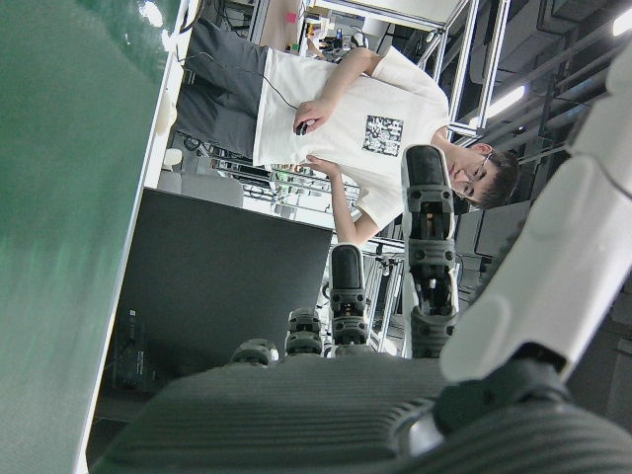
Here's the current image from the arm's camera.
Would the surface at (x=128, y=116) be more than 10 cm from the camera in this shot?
yes

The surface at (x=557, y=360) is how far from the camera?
approx. 7.5 cm

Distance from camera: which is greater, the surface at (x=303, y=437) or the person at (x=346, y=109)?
the person at (x=346, y=109)

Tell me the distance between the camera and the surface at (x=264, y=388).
approx. 9.3 cm

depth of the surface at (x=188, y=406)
approx. 8.7 cm

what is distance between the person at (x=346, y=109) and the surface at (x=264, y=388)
approx. 146.2 cm

